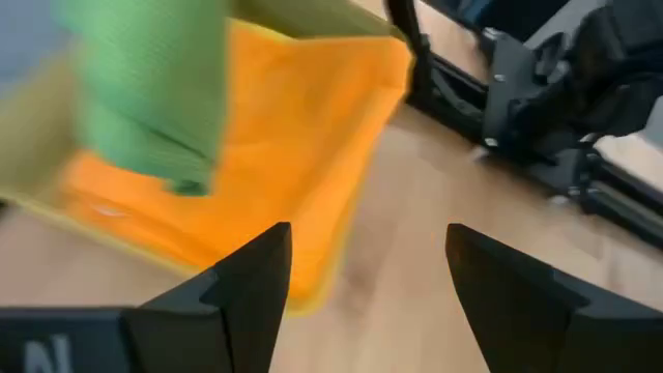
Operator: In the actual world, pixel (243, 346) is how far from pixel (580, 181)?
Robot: Looks like 41.9 centimetres.
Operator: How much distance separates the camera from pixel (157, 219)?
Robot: 20.4 centimetres.
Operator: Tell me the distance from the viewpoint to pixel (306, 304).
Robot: Pixel (306, 304) sits about 18.0 centimetres away.
